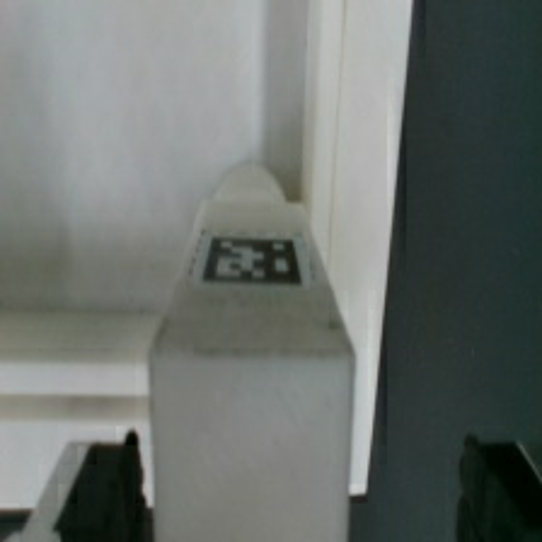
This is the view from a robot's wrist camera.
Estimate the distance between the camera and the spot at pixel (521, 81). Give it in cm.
Looks like 15.2 cm.
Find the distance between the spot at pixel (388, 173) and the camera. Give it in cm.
The camera is 12.4 cm from the spot at pixel (388, 173).
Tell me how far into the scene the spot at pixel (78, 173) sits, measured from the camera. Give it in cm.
Somewhere near 14.2 cm.
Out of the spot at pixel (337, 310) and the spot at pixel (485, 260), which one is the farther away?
I think the spot at pixel (485, 260).
